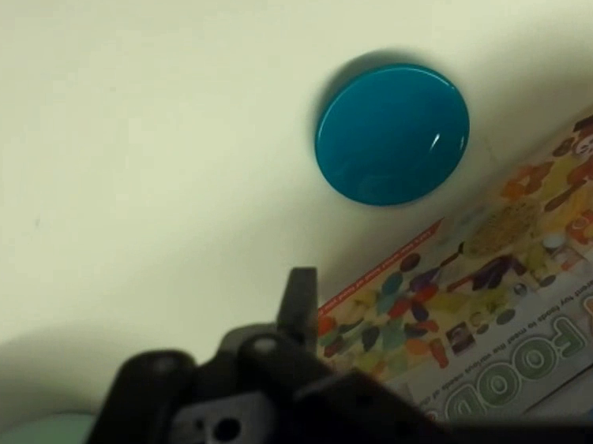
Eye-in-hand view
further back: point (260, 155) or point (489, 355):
Point (260, 155).
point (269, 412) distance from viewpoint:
11.4 centimeters.
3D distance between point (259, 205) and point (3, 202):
15.6 centimeters.
